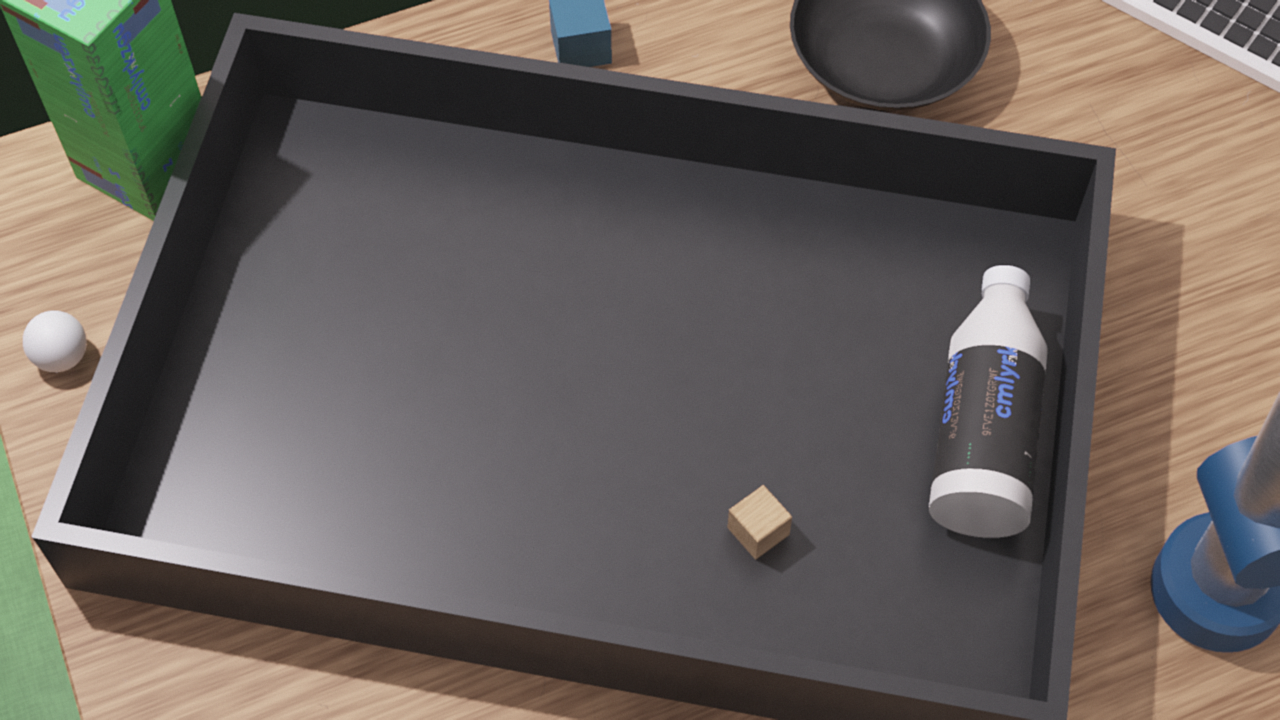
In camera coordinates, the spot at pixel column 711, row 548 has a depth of 1.19 m.
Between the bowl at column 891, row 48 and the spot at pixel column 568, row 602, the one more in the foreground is the spot at pixel column 568, row 602.
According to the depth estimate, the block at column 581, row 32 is 1.35 m from the camera.
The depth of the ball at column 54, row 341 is 1.22 m.
